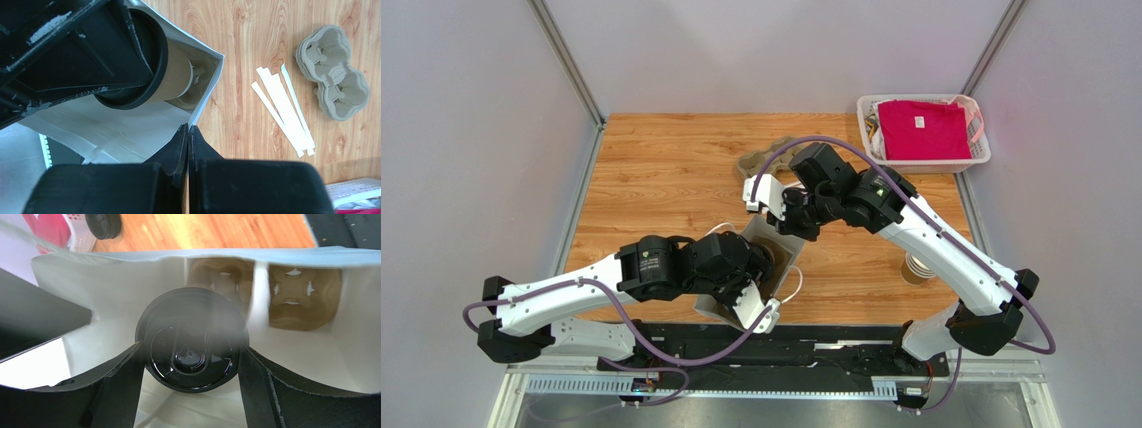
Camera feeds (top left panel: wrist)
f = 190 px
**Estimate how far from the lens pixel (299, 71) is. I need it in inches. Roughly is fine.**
18 inches

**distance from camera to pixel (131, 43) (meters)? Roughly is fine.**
0.11 meters

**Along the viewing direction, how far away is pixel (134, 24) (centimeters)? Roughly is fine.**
14 centimeters

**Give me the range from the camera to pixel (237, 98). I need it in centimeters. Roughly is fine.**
45 centimeters

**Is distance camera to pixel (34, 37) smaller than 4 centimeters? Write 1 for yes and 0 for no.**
0

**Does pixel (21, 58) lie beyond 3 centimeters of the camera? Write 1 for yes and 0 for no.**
1

